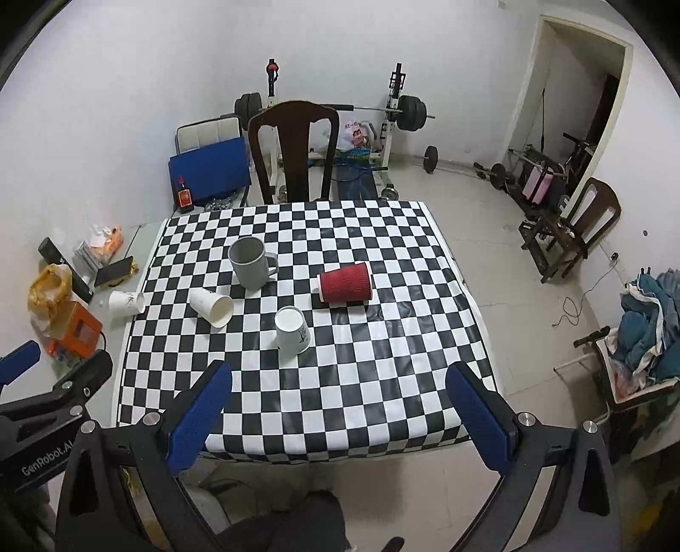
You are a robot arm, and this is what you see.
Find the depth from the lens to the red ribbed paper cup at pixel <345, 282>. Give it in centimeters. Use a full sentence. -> Measured from the camera, the red ribbed paper cup at pixel <345, 282> is 55.3 cm away.
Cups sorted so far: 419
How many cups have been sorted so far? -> So far, 419 cups have been sorted.
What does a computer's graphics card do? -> A graphics card processes and produces the images that appear on the screen.
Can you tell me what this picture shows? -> Several cups and a mug sit on a table with a checkered cover, with robot arms in front and chairs and weightlifting equipment in the room behind.
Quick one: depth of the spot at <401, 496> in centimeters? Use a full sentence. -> The distance between the lens and the spot at <401, 496> is 87.0 cm.
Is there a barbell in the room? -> Yes, there is a barbell on a rack behind the table.
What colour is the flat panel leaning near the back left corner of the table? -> Blue
